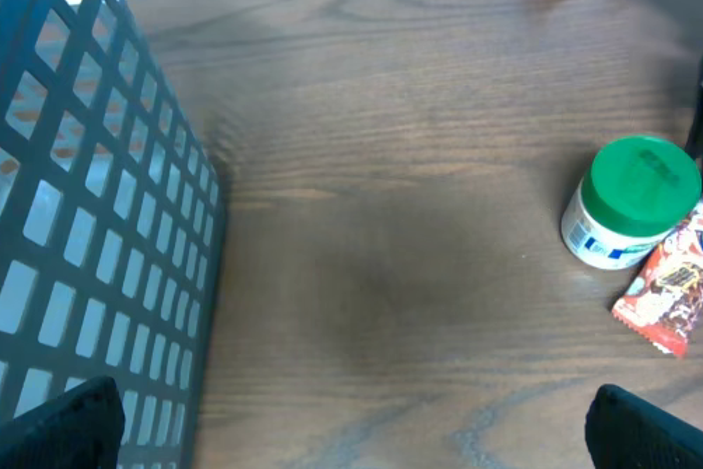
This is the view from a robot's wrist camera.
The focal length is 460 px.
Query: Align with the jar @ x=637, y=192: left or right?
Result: Right.
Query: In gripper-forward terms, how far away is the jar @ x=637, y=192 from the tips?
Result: 0.204 m.
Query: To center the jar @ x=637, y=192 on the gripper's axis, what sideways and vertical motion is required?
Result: 0.175 m right, 0.022 m down.
